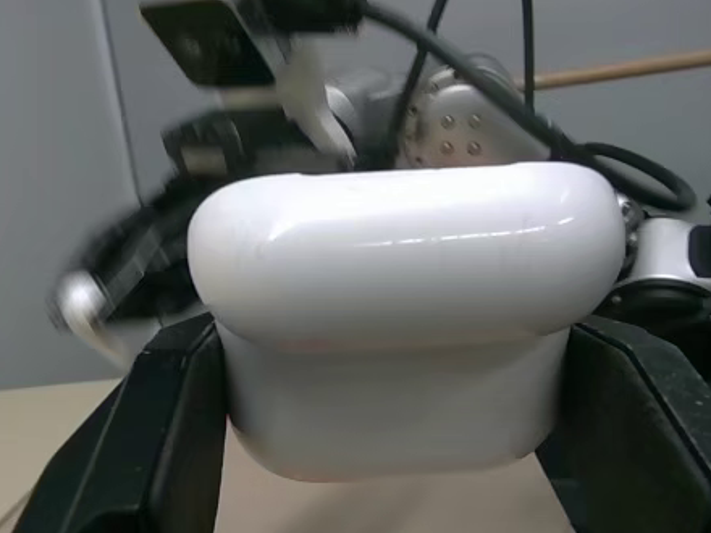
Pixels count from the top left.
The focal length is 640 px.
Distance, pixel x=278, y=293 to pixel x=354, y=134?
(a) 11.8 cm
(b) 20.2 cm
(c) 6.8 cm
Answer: (b)
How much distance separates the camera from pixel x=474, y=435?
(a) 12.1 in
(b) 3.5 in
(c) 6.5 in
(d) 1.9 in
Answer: (b)
